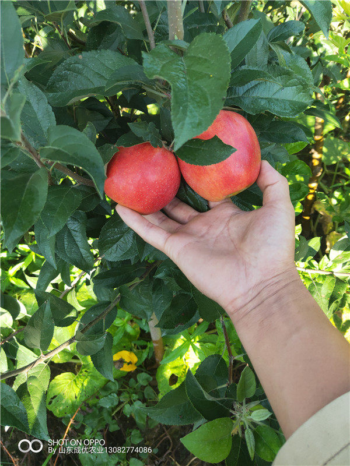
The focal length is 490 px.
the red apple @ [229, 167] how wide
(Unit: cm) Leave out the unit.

7.8

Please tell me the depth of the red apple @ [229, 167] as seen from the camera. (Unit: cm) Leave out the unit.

43.1

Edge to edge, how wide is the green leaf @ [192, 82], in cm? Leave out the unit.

5.6

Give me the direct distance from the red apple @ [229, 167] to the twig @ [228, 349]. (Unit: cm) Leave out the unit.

21.6

